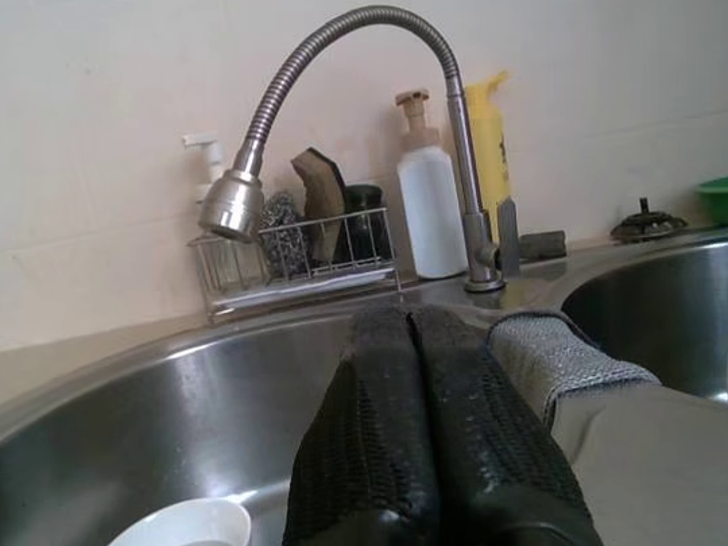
Input: Tell me whether pixel [402, 267] is closer to the camera than pixel [467, 345]. Return JSON.
Output: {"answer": false}
Input: Which is the more faraway one, pixel [119, 103] or pixel [632, 391]? Return JSON.
Output: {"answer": "pixel [119, 103]"}
Input: Which is farther away in this picture, pixel [254, 530] or pixel [68, 80]? Return JSON.
Output: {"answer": "pixel [68, 80]"}
Input: What is the distance between the camera and pixel [143, 347]? Report lengths in cm. Return JSON.
Output: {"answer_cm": 52.7}
Input: How far from pixel [402, 267] is pixel [143, 347]? Report lengths in cm. Return JSON.
Output: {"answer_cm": 26.6}
Input: Determine the distance from pixel [467, 345] to pixel [254, 530]. Report lengths in cm. Return JSON.
Output: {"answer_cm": 47.1}
